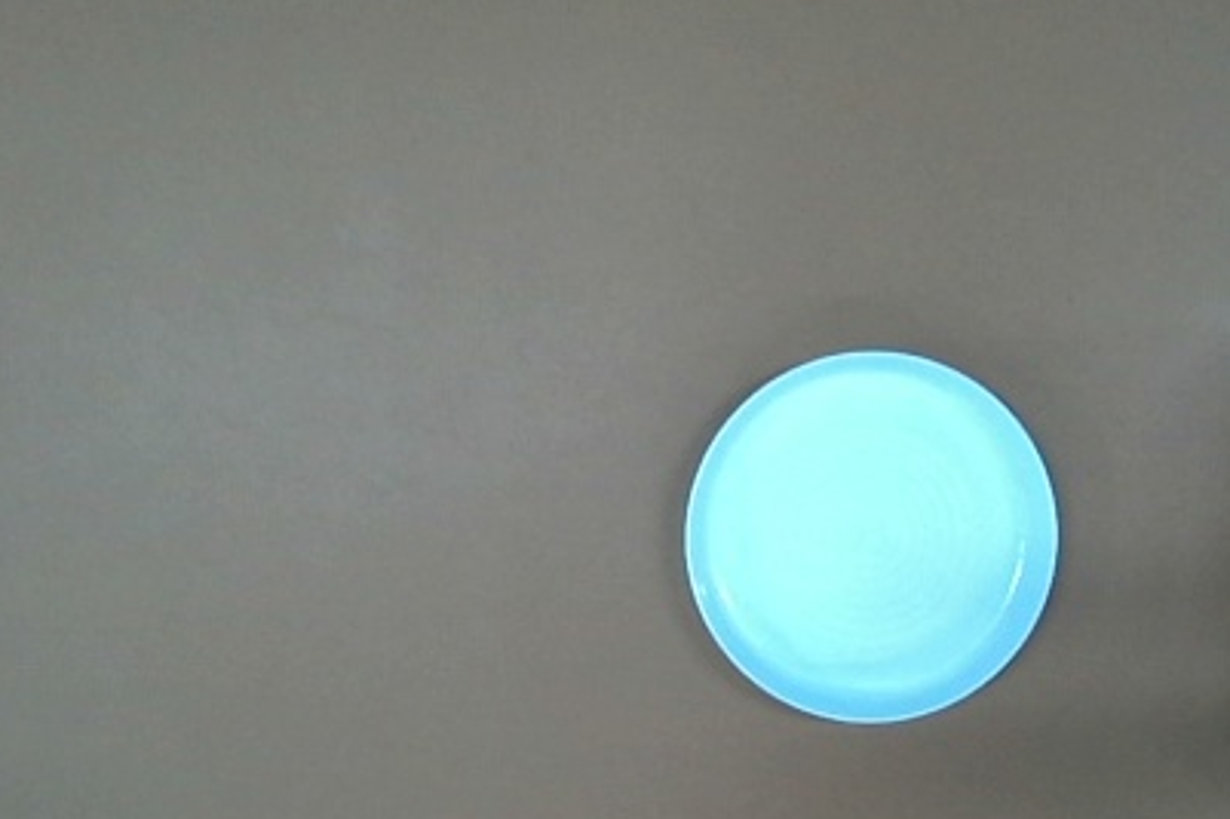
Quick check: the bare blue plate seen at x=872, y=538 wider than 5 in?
yep
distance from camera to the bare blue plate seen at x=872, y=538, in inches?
23.9 in from the camera.
